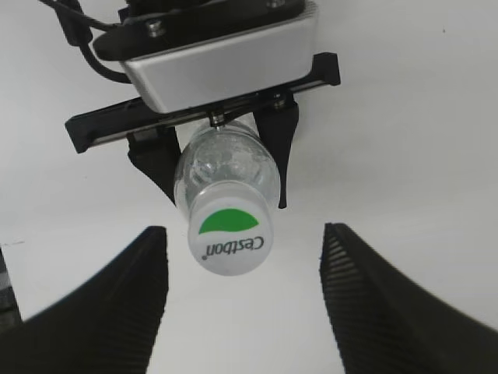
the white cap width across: 3.1 centimeters
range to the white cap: 13.8 centimeters
